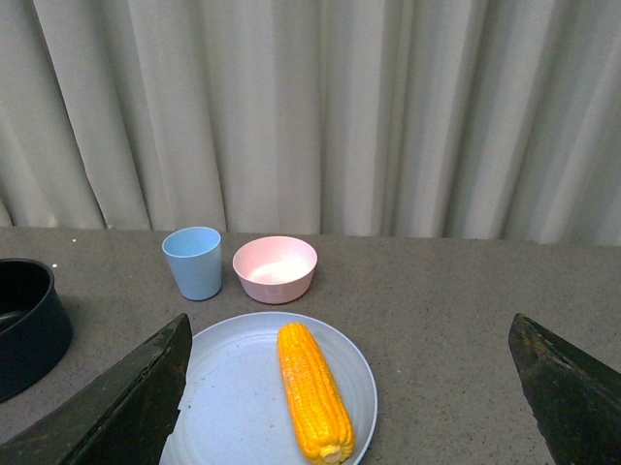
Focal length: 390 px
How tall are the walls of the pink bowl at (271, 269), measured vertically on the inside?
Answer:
0.04m
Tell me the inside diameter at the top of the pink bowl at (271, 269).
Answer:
0.11m
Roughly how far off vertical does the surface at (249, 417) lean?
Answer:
89°
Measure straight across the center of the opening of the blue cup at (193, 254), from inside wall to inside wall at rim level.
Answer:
0.07m
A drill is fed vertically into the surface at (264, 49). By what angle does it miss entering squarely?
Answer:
88°
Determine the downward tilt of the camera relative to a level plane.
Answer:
30°
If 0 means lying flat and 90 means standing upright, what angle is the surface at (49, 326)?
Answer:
85°
